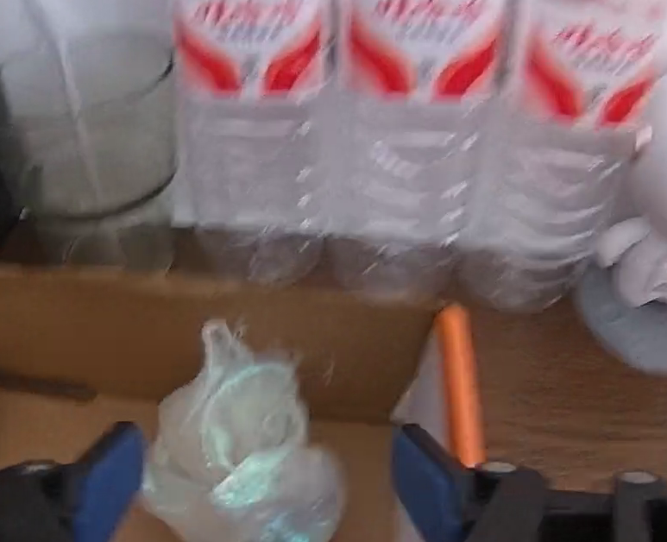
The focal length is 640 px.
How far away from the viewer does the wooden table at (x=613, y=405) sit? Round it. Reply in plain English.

Somewhere near 0.26m.

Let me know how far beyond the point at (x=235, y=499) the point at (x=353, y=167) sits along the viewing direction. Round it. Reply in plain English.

0.08m more distance.

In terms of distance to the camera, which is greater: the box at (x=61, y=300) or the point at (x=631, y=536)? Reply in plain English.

The farther one is the box at (x=61, y=300).

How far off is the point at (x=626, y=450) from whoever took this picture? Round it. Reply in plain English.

Roughly 0.24m.

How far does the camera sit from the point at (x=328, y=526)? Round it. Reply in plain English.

Depth: 0.19m.

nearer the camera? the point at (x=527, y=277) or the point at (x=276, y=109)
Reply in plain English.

That's the point at (x=276, y=109).

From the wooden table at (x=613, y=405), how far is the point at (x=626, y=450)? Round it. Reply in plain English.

Somewhere around 0.02m.

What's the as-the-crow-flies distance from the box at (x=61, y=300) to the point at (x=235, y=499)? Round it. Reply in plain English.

About 0.09m.

